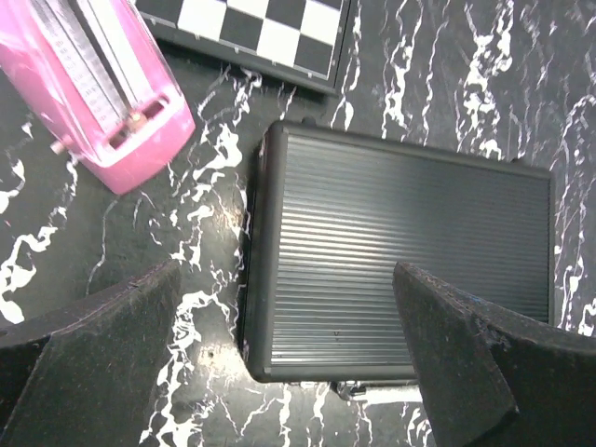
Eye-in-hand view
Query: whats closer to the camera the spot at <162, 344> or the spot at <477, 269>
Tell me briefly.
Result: That's the spot at <162, 344>.
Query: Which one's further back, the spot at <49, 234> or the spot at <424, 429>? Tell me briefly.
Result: That would be the spot at <424, 429>.
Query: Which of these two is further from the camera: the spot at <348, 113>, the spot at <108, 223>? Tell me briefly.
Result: The spot at <348, 113> is farther.
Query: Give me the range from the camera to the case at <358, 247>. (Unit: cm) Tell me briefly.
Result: Somewhere near 29.7 centimeters.
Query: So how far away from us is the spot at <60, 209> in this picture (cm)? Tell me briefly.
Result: It's about 29.7 centimeters away.
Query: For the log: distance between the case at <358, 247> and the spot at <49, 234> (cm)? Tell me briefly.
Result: It's about 25.2 centimeters.
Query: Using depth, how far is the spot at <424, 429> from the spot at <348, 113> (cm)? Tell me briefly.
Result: Somewhere around 33.6 centimeters.
